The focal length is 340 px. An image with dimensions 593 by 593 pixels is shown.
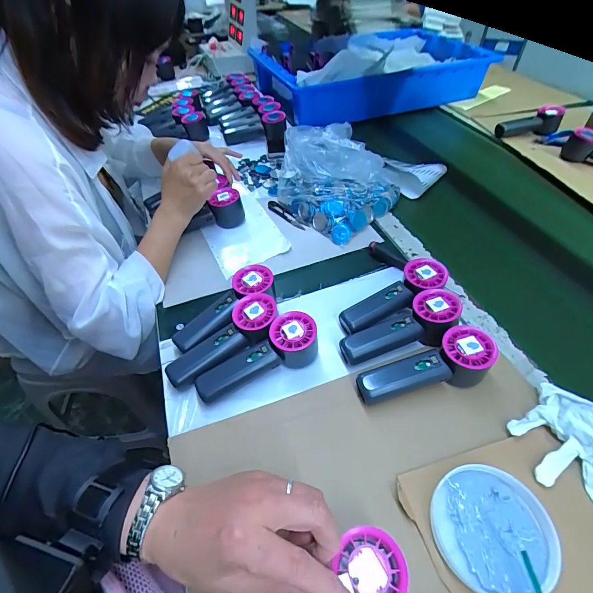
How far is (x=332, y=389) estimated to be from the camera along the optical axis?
41.3 centimetres

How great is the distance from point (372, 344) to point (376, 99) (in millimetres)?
809

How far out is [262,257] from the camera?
0.590 metres

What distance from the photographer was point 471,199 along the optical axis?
2.260ft

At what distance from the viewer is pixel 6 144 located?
39.6 centimetres

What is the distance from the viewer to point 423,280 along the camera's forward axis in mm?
469

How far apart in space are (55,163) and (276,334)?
0.341 m

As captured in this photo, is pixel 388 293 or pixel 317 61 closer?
pixel 388 293

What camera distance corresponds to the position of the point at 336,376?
1.400 feet

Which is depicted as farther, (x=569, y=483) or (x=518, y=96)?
(x=518, y=96)

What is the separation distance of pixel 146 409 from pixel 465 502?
778 millimetres

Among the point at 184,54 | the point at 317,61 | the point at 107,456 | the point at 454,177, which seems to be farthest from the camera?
the point at 184,54

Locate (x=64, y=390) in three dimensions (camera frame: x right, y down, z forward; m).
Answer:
(-0.540, 0.219, 0.801)

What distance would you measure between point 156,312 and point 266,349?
20.9cm

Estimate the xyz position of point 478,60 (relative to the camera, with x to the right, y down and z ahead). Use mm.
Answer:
(500, -651, 949)

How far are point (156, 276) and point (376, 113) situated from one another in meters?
0.833

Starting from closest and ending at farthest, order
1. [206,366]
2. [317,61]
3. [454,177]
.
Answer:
[206,366], [454,177], [317,61]

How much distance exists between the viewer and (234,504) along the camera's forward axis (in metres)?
0.246

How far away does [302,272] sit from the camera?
0.557 metres

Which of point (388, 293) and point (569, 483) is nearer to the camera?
point (569, 483)

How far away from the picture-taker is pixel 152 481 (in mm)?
282

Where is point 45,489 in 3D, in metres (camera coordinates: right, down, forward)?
(-0.203, 0.156, 0.278)

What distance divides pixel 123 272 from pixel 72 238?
77 millimetres
